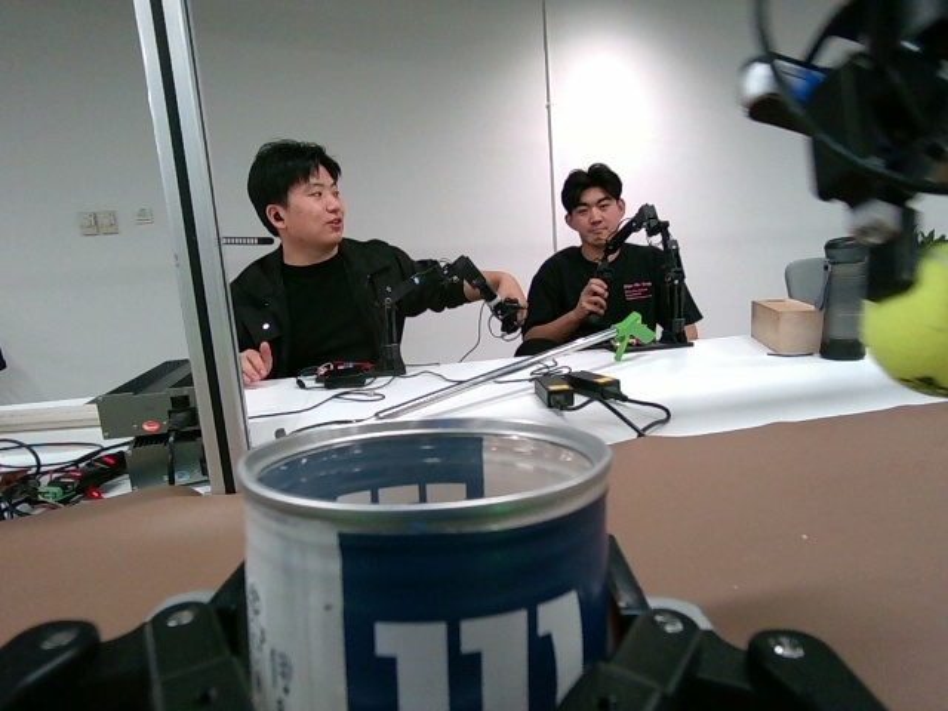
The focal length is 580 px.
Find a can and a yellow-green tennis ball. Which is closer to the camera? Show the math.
Can: at (425, 554), depth ~ 9.4 cm
Yellow-green tennis ball: at (907, 325), depth ~ 32.1 cm
Depths: 9.4 < 32.1
Closer: can
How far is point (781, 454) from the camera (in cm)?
65.6
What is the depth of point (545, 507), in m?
0.102
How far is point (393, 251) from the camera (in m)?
1.628
